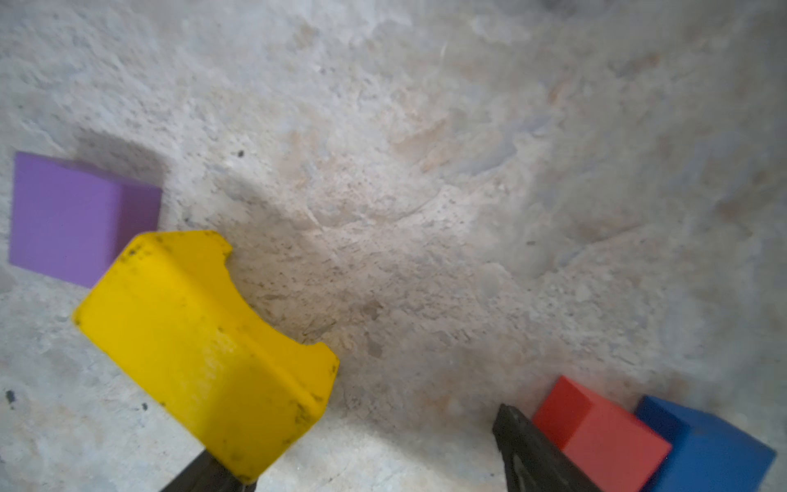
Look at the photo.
> Copying the photo's arrangement of the yellow block @ (200, 340) and the purple cube @ (73, 217) onto a shelf, which side would the purple cube @ (73, 217) occupy, left or right?
left
> Counting items across the picture from one side, which side, left or right, should you count from for the red cube @ (596, 430) to be counted after the yellow block @ (200, 340)?
left
> For the purple cube @ (73, 217) to stay on its side of the gripper but get farther away, must it move left or right in the camera's view?
left
> Would the horizontal pixel coordinate of the centre be larger than that of the red cube @ (596, 430)?
no
